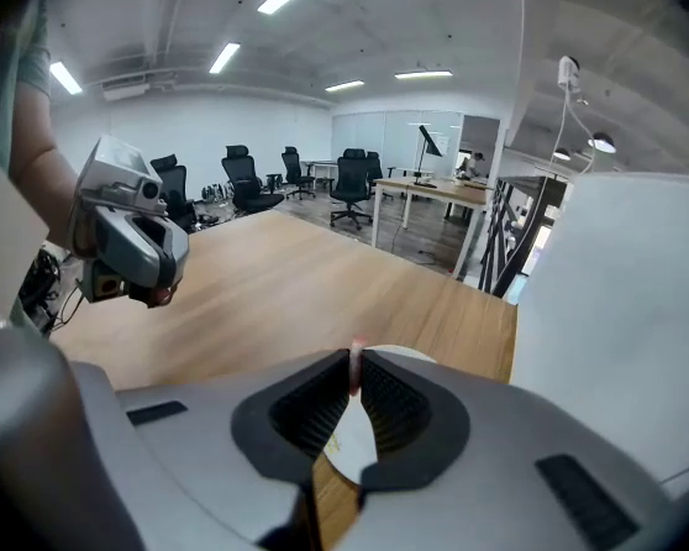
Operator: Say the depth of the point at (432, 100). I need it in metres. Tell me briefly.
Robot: Depth: 3.21 meters.
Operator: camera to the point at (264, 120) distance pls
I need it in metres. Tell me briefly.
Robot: The point at (264, 120) sits about 3.94 meters away.
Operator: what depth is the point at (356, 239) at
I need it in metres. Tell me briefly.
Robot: Maybe 2.29 meters.
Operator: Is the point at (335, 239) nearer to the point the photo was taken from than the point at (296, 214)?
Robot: yes
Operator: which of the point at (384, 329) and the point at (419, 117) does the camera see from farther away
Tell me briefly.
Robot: The more distant is the point at (419, 117).
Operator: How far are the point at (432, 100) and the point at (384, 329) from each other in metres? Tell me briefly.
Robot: About 5.76 meters, straight-line.
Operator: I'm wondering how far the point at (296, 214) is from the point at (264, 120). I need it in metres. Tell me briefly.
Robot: It comes to 3.53 meters.
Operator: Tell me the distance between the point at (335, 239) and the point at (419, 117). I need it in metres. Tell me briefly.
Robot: I get 5.46 meters.
